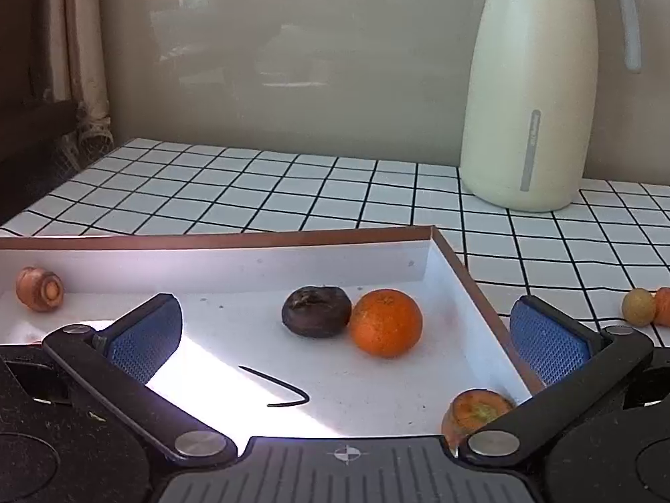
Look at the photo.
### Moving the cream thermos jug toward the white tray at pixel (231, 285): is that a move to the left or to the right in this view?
left

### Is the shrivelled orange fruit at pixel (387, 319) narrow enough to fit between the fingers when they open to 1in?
nope

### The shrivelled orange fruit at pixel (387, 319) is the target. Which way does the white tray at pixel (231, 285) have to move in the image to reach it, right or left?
right

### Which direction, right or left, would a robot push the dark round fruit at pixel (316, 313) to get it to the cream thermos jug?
right

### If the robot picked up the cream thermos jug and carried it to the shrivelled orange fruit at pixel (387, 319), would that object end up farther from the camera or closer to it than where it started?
closer

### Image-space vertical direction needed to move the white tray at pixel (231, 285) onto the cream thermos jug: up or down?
up

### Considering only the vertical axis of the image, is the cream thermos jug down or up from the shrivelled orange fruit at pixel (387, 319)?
up

